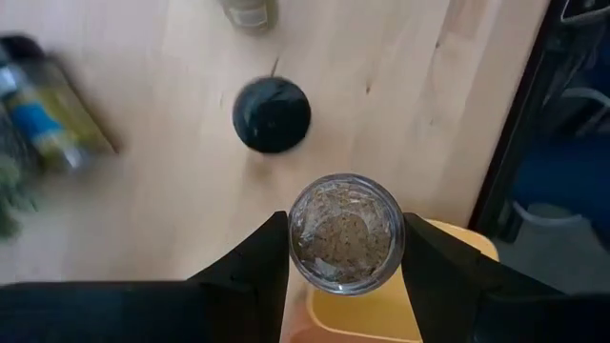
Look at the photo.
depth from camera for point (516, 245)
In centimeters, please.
106.9 centimeters.
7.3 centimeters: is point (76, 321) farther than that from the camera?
No.
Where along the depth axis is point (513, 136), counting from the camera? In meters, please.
0.304 meters.
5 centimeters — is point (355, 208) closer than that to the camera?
No.
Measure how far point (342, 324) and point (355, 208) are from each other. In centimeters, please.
20.6 centimeters.
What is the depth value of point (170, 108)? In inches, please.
10.8 inches.
